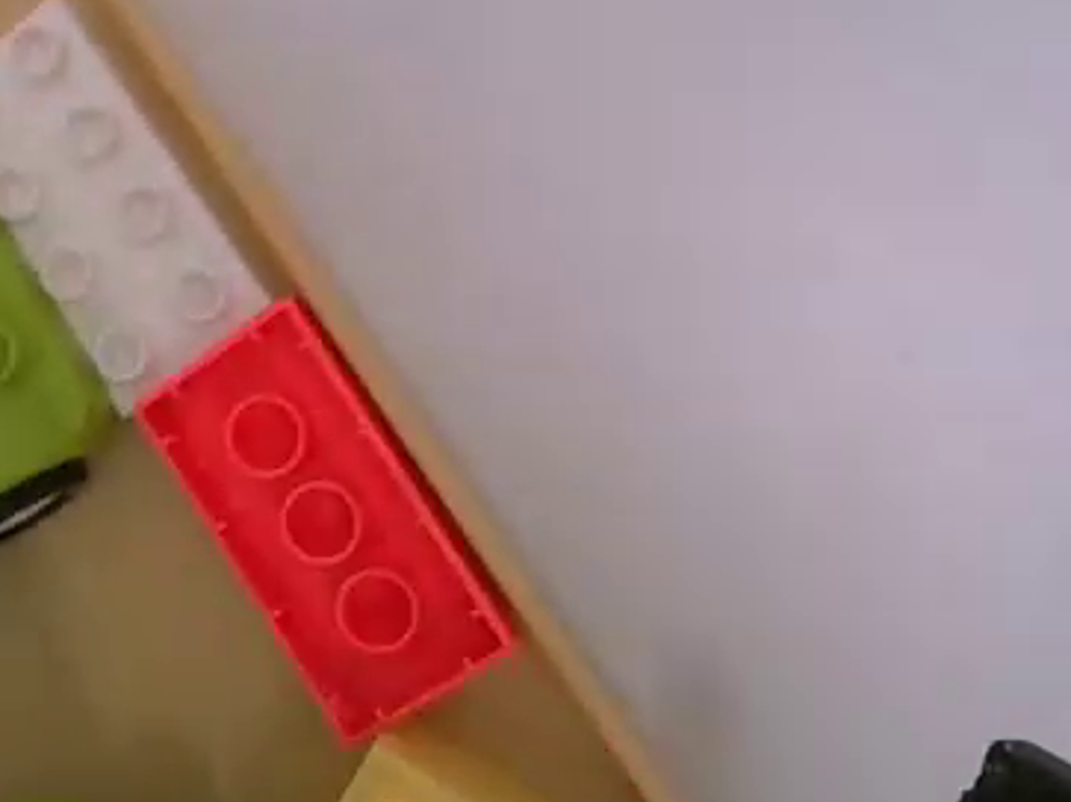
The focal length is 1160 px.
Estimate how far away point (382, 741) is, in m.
0.18
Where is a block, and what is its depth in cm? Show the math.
Position in the image: (36, 122)
Endpoints: (22, 250), (168, 151)
Span in pixels = √((168 − 22)² + (250 − 151)²) = 176 px
True span ≈ 3.0 cm
Depth = focal length × true span ÷ span in pixels = 1160 × 3.0 ÷ 176 = 19.8 cm
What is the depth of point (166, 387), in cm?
18.4
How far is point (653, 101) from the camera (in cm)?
18.4
